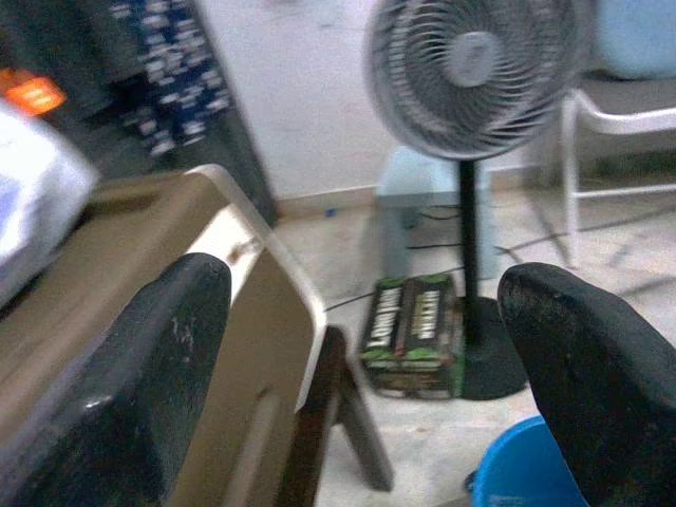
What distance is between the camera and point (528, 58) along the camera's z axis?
500 mm

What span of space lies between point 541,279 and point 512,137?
508 mm

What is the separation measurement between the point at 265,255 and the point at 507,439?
1.384 ft

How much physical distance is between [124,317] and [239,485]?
10.63 inches

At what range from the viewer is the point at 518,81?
1.679ft

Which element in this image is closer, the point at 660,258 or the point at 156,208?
the point at 156,208

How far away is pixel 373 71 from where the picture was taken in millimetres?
536

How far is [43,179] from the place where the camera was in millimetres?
334

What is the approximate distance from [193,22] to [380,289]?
0.79 metres

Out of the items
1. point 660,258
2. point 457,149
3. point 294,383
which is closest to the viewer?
point 294,383

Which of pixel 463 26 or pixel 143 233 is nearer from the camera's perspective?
pixel 143 233

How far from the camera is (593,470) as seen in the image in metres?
0.07

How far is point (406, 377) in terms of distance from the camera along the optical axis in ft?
2.81

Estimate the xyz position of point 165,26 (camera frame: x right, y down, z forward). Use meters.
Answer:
(-0.377, -0.498, 0.928)

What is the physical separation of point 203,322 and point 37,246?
310 millimetres

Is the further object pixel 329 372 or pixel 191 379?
pixel 329 372

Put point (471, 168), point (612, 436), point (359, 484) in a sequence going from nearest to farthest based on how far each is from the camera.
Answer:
1. point (612, 436)
2. point (471, 168)
3. point (359, 484)

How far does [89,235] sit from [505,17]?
48.9 centimetres

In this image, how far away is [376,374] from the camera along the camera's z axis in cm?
87.8

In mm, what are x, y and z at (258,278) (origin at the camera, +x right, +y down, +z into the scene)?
(-70, 20, 371)

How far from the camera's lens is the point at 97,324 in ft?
0.82

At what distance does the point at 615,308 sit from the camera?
71 millimetres

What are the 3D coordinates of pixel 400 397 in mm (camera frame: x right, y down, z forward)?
(132, 304, 912)
